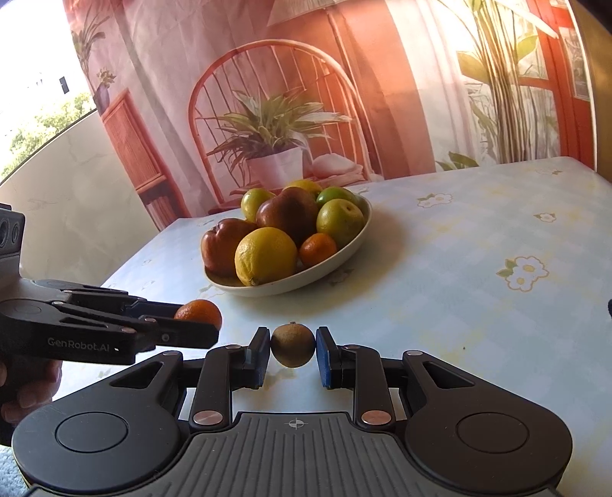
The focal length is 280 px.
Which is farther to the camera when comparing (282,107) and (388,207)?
(282,107)

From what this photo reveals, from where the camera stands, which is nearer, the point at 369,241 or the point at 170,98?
the point at 369,241

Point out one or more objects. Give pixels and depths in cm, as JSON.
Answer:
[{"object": "kiwi", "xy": [293, 345], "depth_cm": 13.2}]

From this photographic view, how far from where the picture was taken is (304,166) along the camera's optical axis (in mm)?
571

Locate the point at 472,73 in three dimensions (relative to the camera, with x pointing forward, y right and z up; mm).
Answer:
(339, 312, 336)

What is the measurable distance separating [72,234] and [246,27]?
95.8 cm

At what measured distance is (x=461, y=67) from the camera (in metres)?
0.342

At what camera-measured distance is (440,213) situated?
0.278 metres

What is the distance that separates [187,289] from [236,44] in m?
0.485

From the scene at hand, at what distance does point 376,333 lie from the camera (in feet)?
0.610

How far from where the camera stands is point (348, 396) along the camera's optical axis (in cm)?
15.4

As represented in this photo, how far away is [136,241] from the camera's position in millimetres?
1024

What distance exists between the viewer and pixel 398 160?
50.5 cm

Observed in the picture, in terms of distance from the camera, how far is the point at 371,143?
498 millimetres

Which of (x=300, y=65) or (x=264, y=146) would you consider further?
(x=264, y=146)

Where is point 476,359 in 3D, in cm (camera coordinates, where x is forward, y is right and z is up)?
(13.6, 10.7, -5.5)

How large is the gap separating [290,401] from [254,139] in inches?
21.67

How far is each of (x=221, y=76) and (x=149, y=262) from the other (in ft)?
1.356
